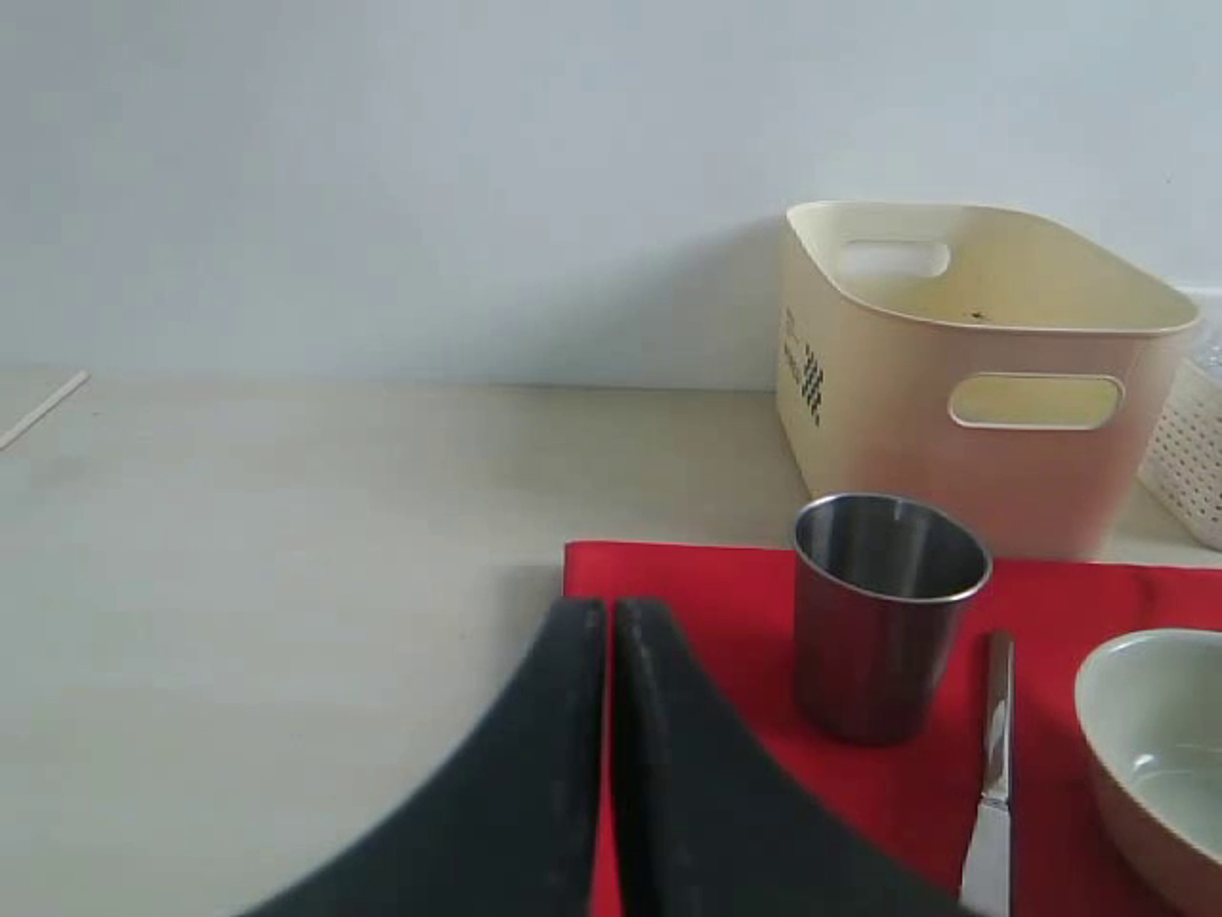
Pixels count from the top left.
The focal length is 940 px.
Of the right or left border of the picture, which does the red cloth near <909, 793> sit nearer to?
right

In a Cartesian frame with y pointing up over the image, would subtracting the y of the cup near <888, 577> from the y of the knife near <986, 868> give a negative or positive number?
negative

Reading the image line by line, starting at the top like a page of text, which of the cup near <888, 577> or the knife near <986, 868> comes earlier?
the cup

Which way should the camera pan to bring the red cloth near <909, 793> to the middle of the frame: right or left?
right

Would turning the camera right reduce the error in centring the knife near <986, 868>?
yes

